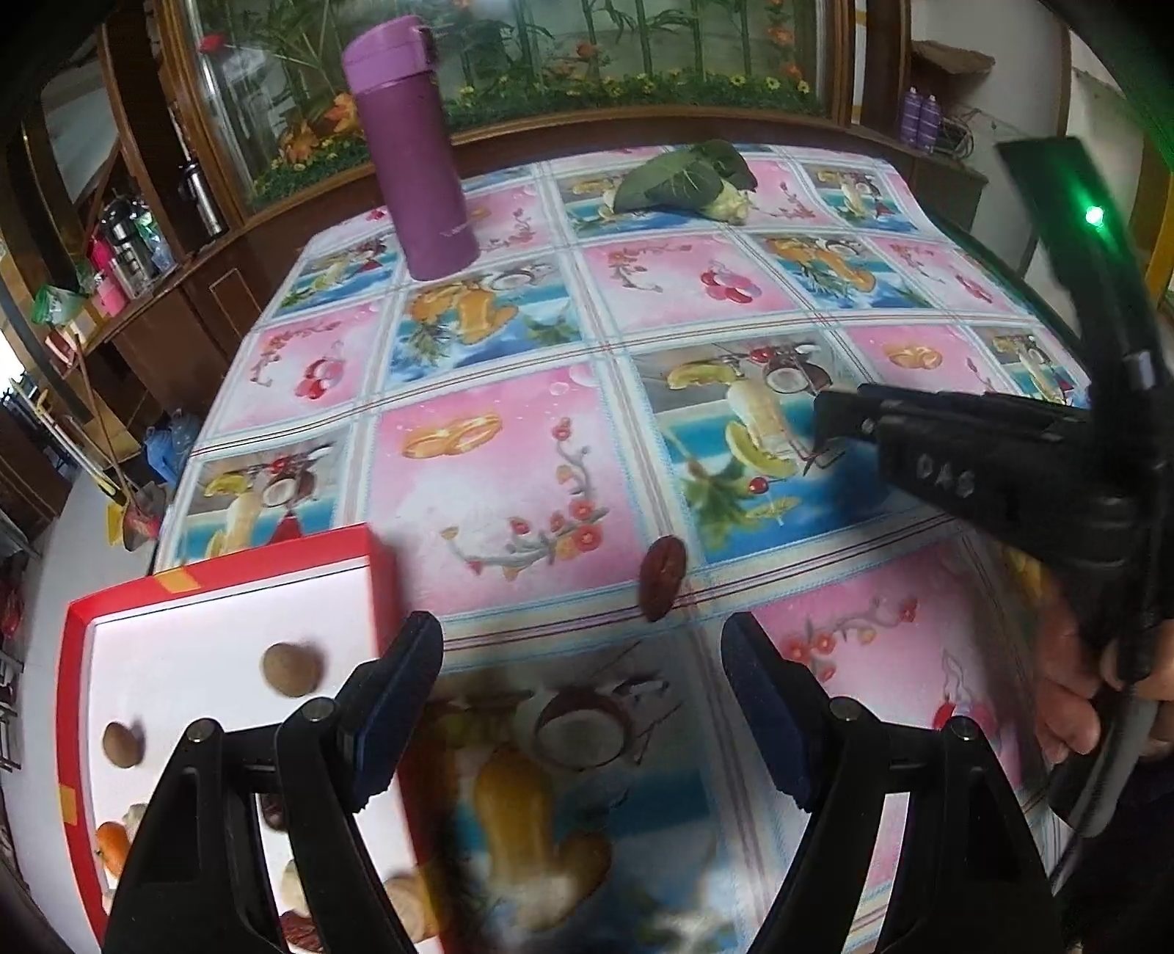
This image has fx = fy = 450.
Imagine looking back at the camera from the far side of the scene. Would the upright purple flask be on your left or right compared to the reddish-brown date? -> right
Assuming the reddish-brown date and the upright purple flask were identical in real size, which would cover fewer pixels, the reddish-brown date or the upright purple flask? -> the upright purple flask
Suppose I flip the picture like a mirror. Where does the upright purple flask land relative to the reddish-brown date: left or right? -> right
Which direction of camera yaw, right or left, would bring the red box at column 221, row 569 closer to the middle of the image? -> left
